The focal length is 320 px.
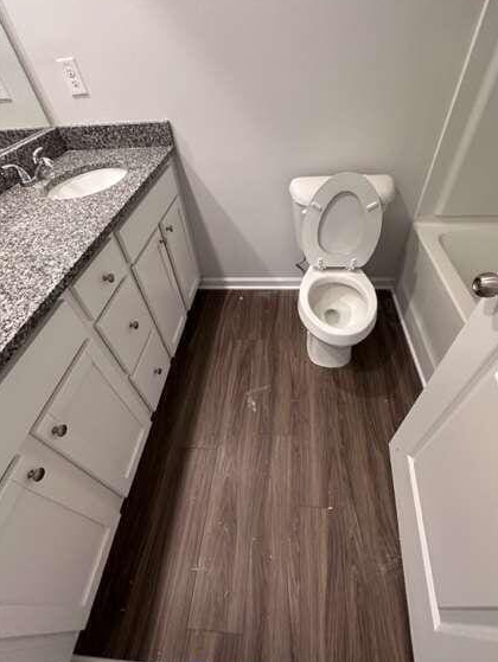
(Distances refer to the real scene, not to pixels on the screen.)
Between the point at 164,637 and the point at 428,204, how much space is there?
1.97 metres

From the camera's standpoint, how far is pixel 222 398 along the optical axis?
1.54 metres

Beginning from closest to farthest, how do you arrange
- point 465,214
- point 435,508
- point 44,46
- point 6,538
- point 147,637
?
point 6,538 < point 435,508 < point 147,637 < point 44,46 < point 465,214

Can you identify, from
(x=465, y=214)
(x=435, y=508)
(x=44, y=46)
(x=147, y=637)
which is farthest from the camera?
(x=465, y=214)

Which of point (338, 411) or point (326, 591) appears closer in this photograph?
point (326, 591)

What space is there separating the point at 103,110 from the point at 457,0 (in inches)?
54.3

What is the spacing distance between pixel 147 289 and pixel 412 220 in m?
1.32

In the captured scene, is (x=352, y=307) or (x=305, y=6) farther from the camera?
(x=352, y=307)

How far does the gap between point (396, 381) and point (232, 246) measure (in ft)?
3.67

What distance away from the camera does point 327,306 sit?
1.57 metres

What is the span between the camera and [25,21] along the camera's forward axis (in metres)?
1.21

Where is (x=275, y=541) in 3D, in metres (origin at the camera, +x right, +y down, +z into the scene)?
(0.09, 0.73, 1.13)

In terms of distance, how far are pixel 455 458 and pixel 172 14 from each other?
167cm

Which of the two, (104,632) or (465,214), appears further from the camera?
(465,214)

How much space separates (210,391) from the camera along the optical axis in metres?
1.57

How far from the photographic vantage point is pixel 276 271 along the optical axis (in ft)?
6.39

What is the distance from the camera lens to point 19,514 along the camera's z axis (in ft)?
2.39

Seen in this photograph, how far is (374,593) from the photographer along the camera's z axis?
1007 mm

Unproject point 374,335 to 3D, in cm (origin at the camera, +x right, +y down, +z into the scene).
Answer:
(66, 2, 169)

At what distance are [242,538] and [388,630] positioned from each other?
1.64 feet

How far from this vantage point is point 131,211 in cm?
118

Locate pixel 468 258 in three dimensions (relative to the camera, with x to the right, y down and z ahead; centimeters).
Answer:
(105, -35, 150)

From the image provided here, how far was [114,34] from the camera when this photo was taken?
121 cm
